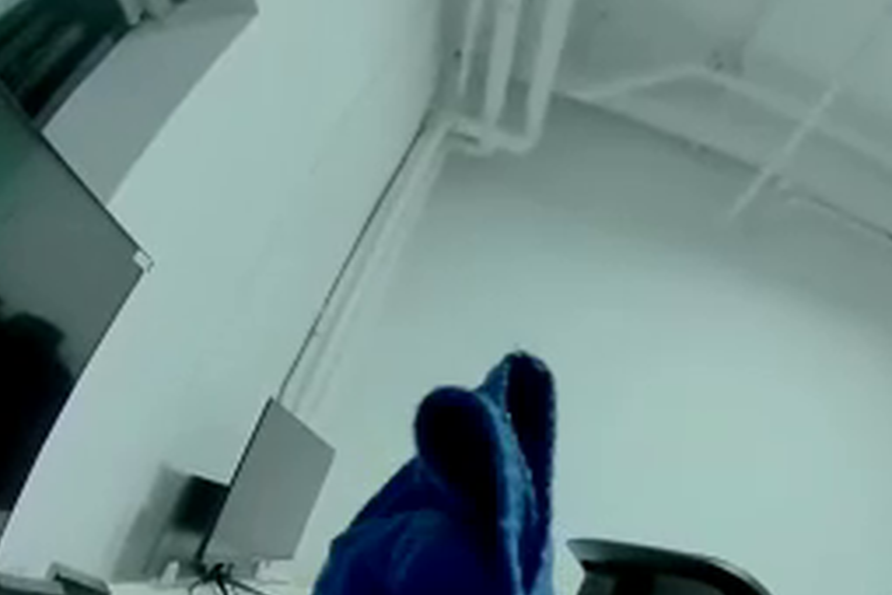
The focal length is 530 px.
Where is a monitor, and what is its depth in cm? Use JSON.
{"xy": [285, 463], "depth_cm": 121.4}
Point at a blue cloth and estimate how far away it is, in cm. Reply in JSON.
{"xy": [449, 554], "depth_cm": 8.9}
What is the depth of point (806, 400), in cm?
223.6
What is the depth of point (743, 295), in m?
2.355
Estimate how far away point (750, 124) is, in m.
2.332
